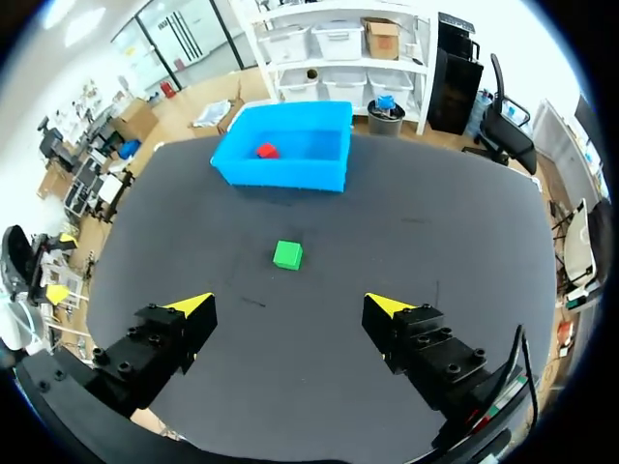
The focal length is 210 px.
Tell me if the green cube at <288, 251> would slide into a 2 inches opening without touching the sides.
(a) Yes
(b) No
a

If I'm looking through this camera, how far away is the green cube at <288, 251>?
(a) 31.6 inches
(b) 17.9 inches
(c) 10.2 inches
c

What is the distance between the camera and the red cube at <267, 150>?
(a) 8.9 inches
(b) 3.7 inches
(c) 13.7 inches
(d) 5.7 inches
c

